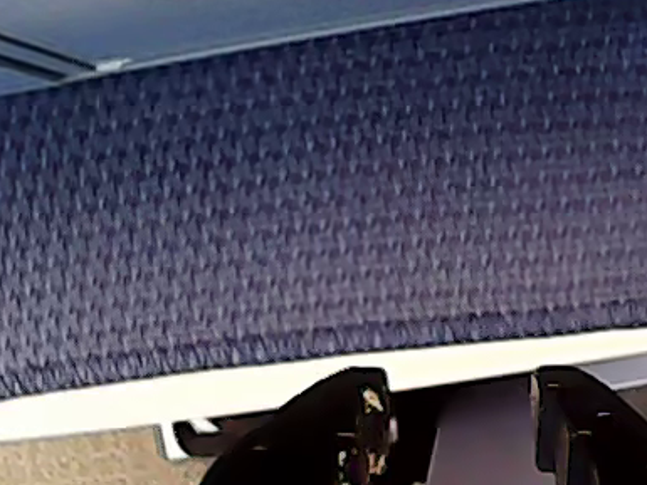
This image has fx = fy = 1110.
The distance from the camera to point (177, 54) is 310 mm.
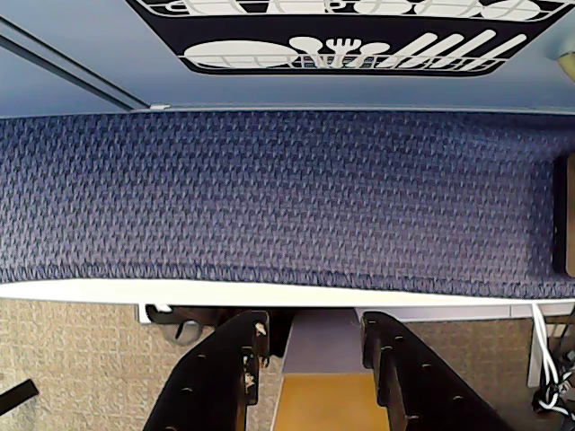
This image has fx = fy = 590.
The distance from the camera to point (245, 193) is 304 mm.
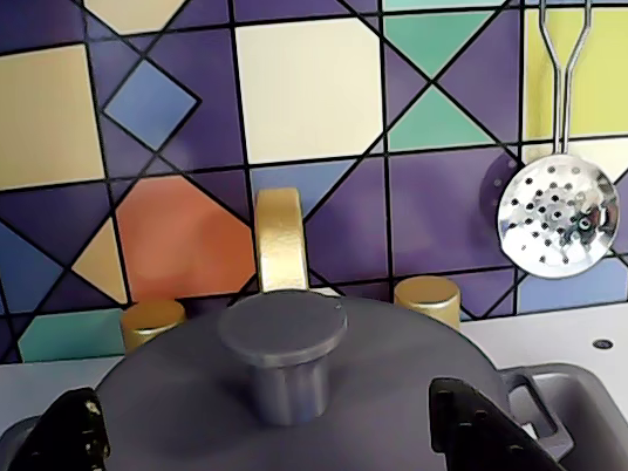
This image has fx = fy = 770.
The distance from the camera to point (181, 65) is 293 mm.
